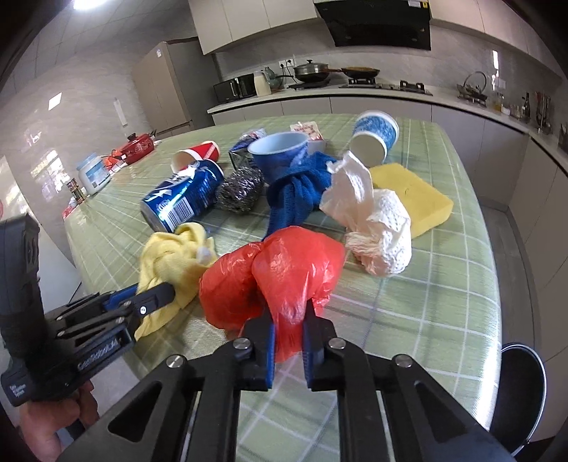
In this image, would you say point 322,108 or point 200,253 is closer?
point 200,253

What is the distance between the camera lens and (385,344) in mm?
119

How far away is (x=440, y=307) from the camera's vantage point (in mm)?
124

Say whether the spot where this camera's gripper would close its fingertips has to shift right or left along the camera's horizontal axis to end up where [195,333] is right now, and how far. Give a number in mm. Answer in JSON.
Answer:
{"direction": "left", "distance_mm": 73}

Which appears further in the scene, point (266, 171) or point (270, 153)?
point (266, 171)

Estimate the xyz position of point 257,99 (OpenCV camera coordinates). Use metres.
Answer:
(-0.253, -1.282, 1.604)

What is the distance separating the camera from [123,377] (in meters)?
0.126

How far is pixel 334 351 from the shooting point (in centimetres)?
7.4

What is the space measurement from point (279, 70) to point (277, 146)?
2214 mm

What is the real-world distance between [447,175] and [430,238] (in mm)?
143

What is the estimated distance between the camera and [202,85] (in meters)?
1.785

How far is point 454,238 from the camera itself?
6.34 inches

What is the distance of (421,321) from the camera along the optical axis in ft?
0.400

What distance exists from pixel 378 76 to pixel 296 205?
6.811 feet

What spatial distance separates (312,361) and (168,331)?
0.141 m

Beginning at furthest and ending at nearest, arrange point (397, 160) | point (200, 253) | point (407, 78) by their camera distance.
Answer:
1. point (407, 78)
2. point (397, 160)
3. point (200, 253)

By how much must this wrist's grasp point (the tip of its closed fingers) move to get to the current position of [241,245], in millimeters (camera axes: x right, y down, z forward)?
(-45, -37, 84)

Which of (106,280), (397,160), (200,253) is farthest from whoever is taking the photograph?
(397,160)

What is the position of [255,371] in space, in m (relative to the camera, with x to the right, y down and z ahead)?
(-0.011, 0.045, 0.069)

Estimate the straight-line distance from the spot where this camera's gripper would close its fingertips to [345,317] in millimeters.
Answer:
43

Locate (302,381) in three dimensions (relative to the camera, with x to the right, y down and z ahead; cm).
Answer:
(1.0, 8.3, 11.5)

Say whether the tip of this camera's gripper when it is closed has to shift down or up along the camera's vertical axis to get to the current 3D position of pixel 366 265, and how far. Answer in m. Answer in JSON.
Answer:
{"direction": "up", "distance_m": 0.021}

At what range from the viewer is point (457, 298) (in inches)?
4.86

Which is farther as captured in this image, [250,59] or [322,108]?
[250,59]

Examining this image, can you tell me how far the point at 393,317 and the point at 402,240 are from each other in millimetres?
53

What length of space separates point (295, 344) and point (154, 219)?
20.6 cm

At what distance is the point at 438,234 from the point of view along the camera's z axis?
6.67 inches
